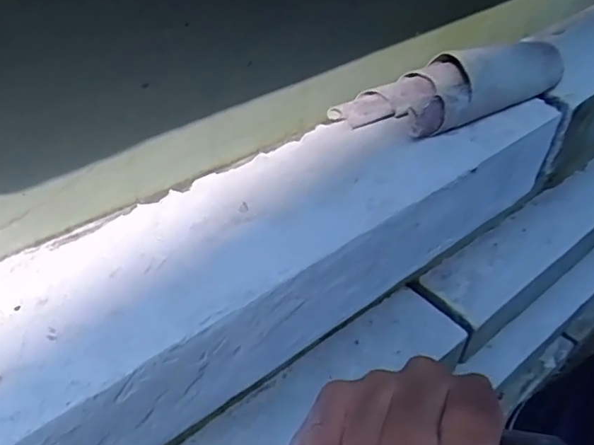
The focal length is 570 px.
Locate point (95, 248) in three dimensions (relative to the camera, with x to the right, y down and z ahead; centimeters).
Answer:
(-10.4, 1.4, 29.3)

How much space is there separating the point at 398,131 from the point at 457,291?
1.048ft

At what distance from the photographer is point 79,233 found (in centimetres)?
29.9

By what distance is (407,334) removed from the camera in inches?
23.24

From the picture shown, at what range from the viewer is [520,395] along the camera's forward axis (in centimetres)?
116.4

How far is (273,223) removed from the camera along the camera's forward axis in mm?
309

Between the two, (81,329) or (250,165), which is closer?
(81,329)

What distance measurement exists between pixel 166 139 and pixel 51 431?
0.154m

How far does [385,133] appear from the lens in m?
0.377

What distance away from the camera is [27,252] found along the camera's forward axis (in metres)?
0.286

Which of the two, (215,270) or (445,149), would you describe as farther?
(445,149)

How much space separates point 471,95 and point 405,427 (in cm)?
23.2

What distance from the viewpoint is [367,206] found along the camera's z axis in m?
0.327

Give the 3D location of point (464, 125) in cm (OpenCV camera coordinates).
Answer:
(11.2, -6.5, 37.8)

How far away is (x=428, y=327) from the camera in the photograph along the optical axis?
600 millimetres

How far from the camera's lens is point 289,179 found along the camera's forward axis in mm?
338

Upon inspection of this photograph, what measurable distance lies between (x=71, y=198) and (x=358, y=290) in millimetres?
172

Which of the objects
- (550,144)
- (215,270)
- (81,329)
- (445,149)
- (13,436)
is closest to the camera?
(13,436)

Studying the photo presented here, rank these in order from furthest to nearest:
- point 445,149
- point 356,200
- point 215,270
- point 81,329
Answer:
point 445,149, point 356,200, point 215,270, point 81,329

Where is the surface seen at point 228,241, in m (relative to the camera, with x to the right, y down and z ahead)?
(-0.037, 0.010, 0.300)

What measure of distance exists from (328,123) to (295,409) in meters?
0.290

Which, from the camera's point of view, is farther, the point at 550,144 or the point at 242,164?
the point at 550,144

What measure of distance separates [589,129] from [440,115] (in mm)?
178
